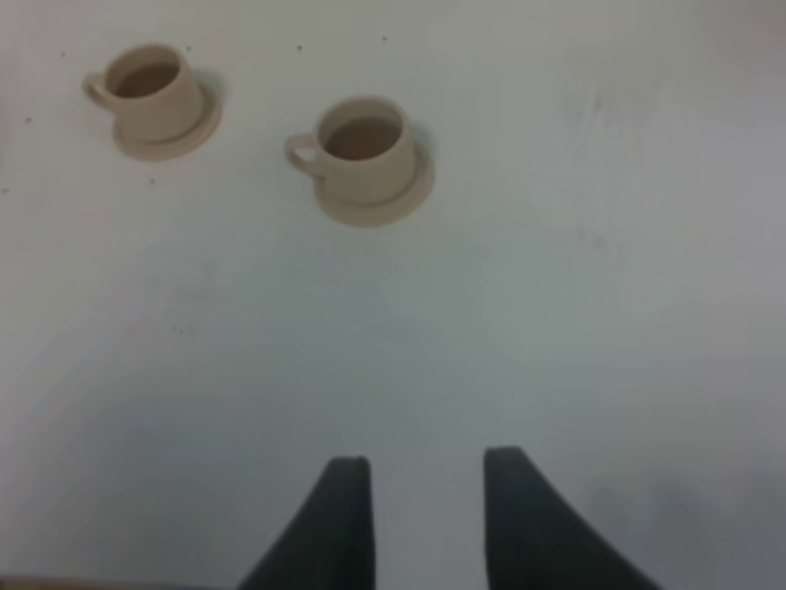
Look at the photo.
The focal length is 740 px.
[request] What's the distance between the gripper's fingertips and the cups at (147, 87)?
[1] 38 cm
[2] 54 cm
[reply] 1
